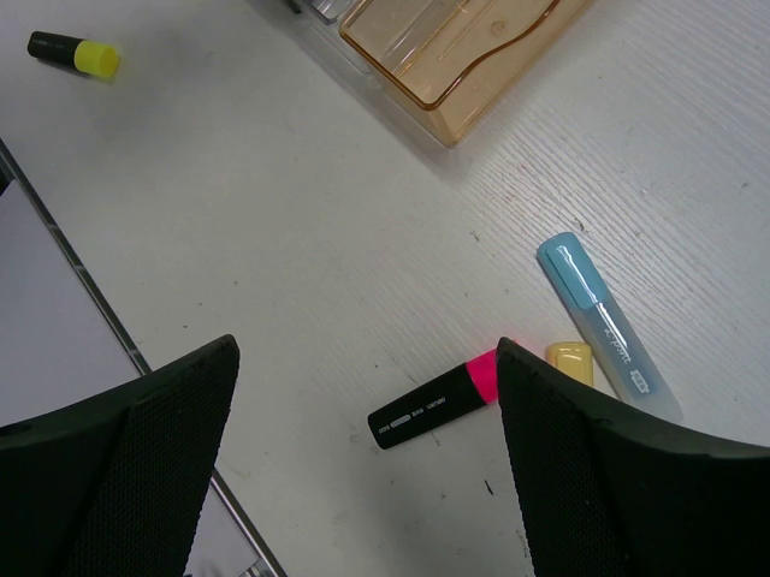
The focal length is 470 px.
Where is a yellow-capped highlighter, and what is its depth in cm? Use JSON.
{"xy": [89, 57], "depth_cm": 39.8}
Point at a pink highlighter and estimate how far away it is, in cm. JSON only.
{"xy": [463, 390], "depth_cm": 27.4}
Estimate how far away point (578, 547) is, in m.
0.086
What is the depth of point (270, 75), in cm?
35.5
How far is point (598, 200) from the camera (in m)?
0.273
